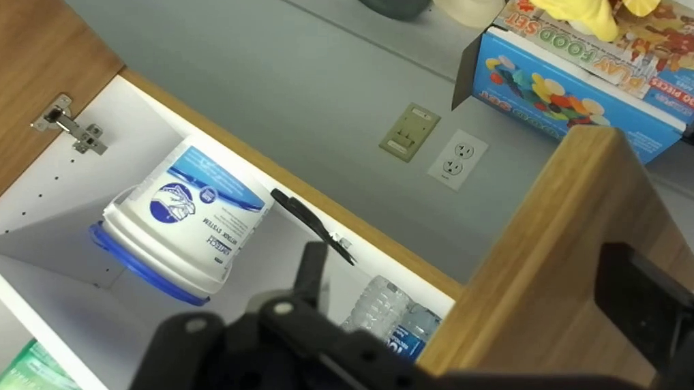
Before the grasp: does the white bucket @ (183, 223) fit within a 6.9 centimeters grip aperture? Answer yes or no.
no
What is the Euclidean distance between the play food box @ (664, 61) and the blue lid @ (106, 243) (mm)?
758 millimeters
